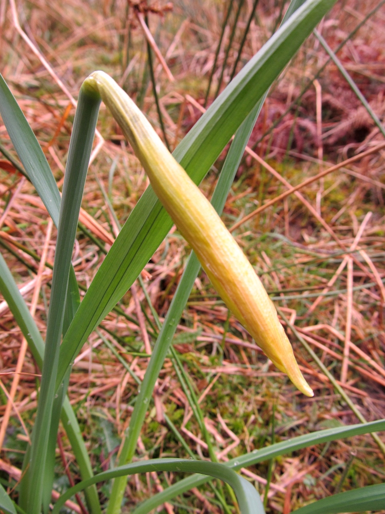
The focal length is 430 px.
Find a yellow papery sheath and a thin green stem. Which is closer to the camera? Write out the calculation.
Yellow papery sheath: pixel (201, 231), depth ≈ 7.9 cm
Thin green stem: pixel (155, 89), depth ≈ 22.0 cm
Comparison: 7.9 < 22.0
Closer to the camera: yellow papery sheath
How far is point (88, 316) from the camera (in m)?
0.103
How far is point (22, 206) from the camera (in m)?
0.251
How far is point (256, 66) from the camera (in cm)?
8.3
